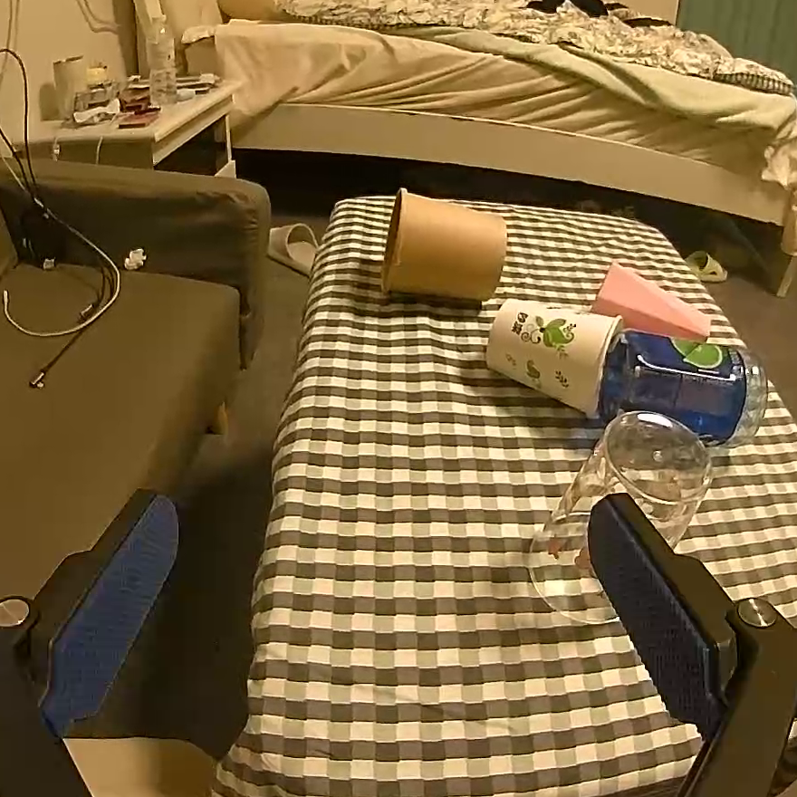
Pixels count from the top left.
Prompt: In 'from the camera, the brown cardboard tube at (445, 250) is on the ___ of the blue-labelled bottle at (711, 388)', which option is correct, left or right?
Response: left

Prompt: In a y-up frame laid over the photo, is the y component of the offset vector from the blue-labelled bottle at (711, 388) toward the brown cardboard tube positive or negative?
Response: positive

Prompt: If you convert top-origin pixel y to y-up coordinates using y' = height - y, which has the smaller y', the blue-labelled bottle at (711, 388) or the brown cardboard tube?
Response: the blue-labelled bottle

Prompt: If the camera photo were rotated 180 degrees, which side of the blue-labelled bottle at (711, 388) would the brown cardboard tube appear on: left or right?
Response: right

